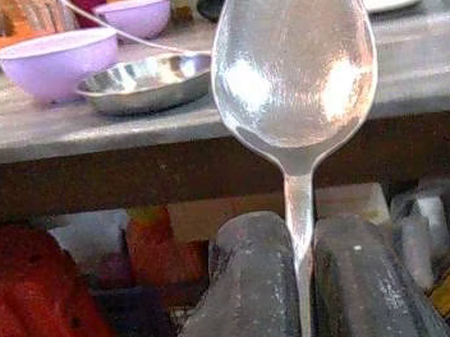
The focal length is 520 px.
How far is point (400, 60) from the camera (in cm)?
55.4
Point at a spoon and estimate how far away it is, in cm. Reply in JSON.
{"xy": [293, 69], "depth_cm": 11.7}
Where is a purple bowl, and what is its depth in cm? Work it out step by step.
Location: (46, 65)
Edge pixels: (8, 76), (116, 57)
Size in the image = sqrt((116 - 8)**2 + (76 - 57)**2) = 110 px
Real size ~ 12.1 cm
Distance from the camera = focal length * real size / size in the image = 520 * 12.1 / 110 = 57.2 cm
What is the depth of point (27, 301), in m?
0.76
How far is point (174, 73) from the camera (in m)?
0.59
